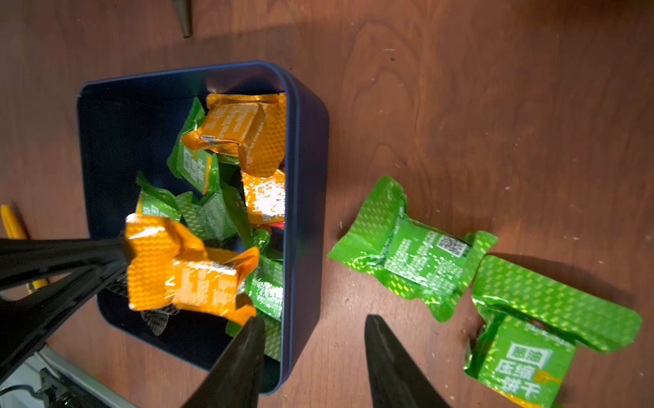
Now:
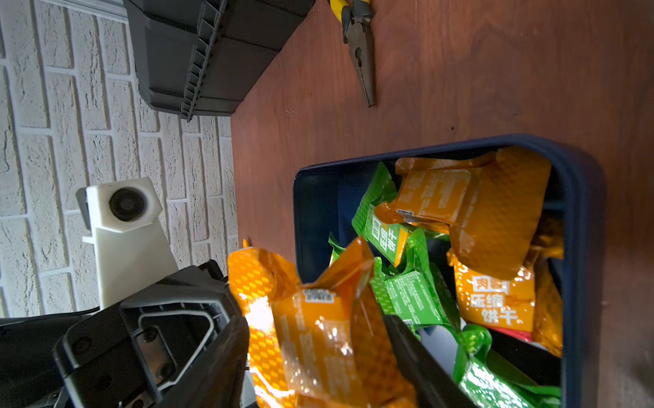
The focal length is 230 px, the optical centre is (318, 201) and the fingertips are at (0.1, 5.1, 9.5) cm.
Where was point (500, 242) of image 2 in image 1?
[270, 156]
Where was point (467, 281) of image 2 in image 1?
[252, 192]
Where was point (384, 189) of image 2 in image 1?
[196, 122]
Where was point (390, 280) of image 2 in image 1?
[199, 209]
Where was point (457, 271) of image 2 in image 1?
[246, 185]
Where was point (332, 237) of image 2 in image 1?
[142, 177]
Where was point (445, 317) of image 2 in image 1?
[239, 227]
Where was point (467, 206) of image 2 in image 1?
[255, 132]
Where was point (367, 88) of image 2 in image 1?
[181, 16]
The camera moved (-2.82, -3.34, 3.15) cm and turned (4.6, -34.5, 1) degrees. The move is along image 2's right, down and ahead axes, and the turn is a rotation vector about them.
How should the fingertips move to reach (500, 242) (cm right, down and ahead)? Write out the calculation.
Match in image 1: (270, 156)
Lens distortion: small
Without the rotation = (270, 156) rotated by (-4.6, 34.5, -1) degrees = (413, 173)
Disparity in x = 413 - 500 = -87 px
Pixels from centre = 413 - 318 = 95 px
Depth = (focal length × move right - pixels from centre × move ahead) / disparity = (230 × (-2.82) - 95 × 3.15) / (-87) = (-648.6 - 299.25) / (-87) = -947.85 / (-87) = 10.9 cm
Right of the camera = (x - centre x) × depth / focal length = (500 - 318) × 10.9 / 230 = 8.6 cm
Down from the camera = (y - centre y) × depth / focal length = (242 - 201) × 10.9 / 230 = 1.9 cm
From the fingertips = (right, down, depth) - fingertips = (8.6, 1.9, 10.9) - (0.1, 5.1, 9.5) = (8.5, -3.2, 1.4) cm
Is that point where the fingertips would close? no
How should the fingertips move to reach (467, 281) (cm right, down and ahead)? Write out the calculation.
Match in image 1: (252, 192)
Lens distortion: small
Without the rotation = (252, 192) rotated by (-4.6, 34.5, -1) degrees = (395, 211)
Disparity in x = 395 - 467 = -72 px
Pixels from centre = 395 - 318 = 77 px
Depth = (focal length × move right - pixels from centre × move ahead) / disparity = (230 × (-2.82) - 77 × 3.15) / (-72) = (-648.6 - 242.55) / (-72) = -891.15 / (-72) = 12.4 cm
Right of the camera ≈ 8.0 cm
Down from the camera ≈ 4.0 cm
From the fingertips = (right, down, depth) - fingertips = (8.0, 4.0, 12.4) - (0.1, 5.1, 9.5) = (7.9, -1.1, 2.9) cm
Is that point where the fingertips would close? no
